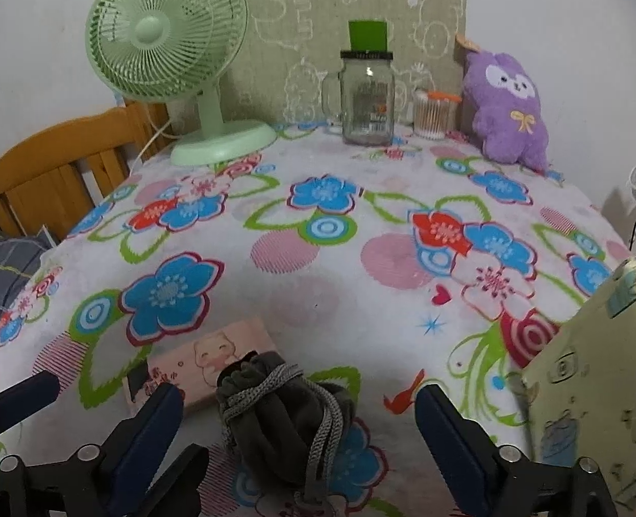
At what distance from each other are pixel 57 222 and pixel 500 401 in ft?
3.34

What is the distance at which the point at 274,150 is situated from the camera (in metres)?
0.43

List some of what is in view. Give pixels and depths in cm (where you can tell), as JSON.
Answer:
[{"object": "pale yellow fabric box", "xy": [618, 412]}, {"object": "grey drawstring pouch", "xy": [285, 427], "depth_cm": 10.5}, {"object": "purple plush toy", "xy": [508, 105], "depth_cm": 36.4}]

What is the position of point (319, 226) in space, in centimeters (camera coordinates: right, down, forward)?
(0.2, -2.7, 26.6)

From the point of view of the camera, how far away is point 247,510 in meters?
0.10

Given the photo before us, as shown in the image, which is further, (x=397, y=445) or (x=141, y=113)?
(x=141, y=113)

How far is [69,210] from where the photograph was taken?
0.65 meters

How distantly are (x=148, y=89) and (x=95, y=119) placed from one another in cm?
32.4

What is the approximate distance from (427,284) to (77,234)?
15.11 inches

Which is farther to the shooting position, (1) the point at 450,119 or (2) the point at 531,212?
(1) the point at 450,119

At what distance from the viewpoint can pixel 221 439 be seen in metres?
0.13

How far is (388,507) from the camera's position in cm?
10.1

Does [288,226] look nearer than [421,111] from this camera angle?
Yes

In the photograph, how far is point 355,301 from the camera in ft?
0.65

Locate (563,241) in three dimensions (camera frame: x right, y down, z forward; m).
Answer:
(0.249, -0.027, 0.247)

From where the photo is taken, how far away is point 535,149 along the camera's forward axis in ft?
1.22

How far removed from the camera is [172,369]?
151 millimetres

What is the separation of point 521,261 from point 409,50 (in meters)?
0.42
